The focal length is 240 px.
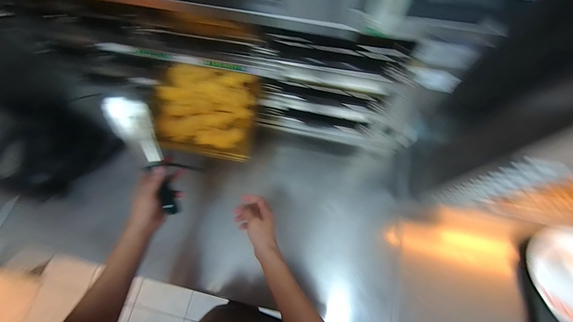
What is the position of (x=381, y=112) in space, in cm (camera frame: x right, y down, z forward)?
(23.0, -11.7, 59.4)

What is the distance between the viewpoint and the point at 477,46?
38.2cm

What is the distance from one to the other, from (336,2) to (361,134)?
1.488 ft

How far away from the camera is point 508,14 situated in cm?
32.7

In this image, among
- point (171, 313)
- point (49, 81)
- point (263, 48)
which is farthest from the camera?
point (171, 313)

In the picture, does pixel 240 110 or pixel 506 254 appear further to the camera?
pixel 506 254

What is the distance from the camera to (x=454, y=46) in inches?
15.53

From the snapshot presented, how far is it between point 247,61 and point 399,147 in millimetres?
492

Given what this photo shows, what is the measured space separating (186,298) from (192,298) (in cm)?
3.3

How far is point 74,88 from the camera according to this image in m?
0.778

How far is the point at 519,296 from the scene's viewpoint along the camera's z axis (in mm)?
617

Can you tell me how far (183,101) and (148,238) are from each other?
308mm

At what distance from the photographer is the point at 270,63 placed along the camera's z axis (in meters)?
0.518

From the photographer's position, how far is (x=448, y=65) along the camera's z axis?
429 mm

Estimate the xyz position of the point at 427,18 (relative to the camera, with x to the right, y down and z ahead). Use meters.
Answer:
(0.210, -0.213, 0.366)

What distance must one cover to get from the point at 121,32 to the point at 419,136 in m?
0.787

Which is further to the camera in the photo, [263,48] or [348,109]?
[348,109]

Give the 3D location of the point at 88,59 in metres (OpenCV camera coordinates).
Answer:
(-0.545, -0.278, 0.672)

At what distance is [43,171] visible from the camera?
0.649 metres

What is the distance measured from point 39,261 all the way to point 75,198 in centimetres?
109.4

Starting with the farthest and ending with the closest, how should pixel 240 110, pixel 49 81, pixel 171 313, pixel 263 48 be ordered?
pixel 171 313 > pixel 49 81 > pixel 240 110 > pixel 263 48

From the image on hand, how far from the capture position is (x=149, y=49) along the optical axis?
21.92 inches
